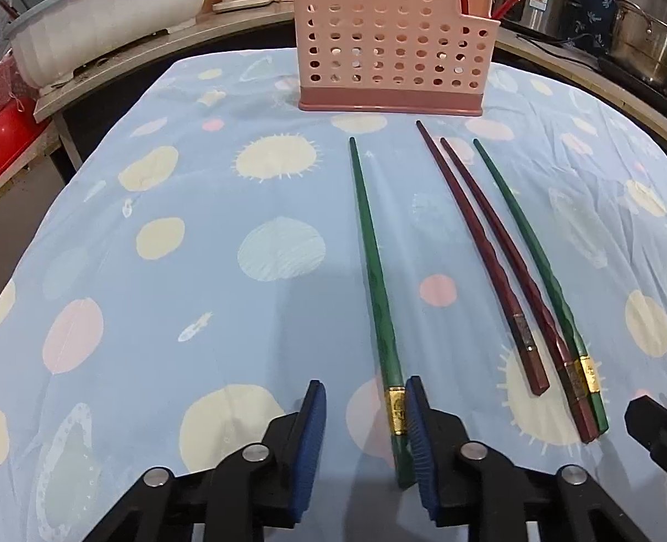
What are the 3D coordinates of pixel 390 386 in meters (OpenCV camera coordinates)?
(0.023, 0.047, 0.131)

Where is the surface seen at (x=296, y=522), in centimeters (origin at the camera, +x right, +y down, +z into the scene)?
(-1.0, 5.7, 6.2)

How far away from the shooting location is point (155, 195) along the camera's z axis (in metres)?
0.22

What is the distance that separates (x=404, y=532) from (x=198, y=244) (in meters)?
0.18

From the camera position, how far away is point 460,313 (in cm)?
15.5

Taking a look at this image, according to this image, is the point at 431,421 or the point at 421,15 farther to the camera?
the point at 421,15

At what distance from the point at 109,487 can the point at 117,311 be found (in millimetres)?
93

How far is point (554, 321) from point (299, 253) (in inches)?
5.55

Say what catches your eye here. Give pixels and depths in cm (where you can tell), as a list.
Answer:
- spotted blue tablecloth (171,274): 17.4 cm
- white-and-teal tub (104,15)
- pink perforated holder (391,53): 25.7 cm

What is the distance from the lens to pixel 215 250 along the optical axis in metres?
0.18

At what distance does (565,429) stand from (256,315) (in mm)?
154

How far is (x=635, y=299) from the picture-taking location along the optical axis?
154 mm

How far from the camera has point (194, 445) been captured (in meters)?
0.12

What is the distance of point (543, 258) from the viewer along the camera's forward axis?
0.17 metres

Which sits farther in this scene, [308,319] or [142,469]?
[308,319]

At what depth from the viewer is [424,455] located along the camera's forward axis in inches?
3.09

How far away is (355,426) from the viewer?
0.12 meters

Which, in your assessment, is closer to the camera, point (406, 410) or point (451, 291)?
point (406, 410)
